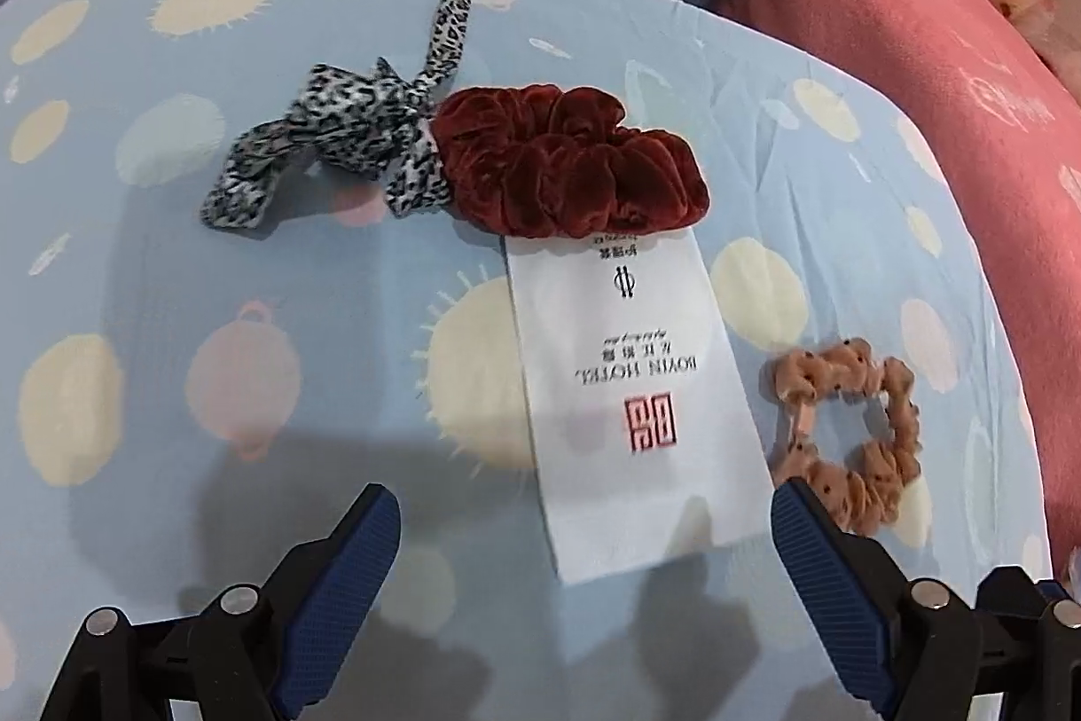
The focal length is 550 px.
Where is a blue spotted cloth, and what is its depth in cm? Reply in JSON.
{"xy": [119, 401], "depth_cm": 11.3}
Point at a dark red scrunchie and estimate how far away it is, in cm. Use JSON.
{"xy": [543, 160], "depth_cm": 14.7}
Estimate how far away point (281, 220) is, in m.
0.15
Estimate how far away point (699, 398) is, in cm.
17.1
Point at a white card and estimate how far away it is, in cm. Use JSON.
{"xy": [651, 465], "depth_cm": 15.7}
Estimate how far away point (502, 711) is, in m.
0.12
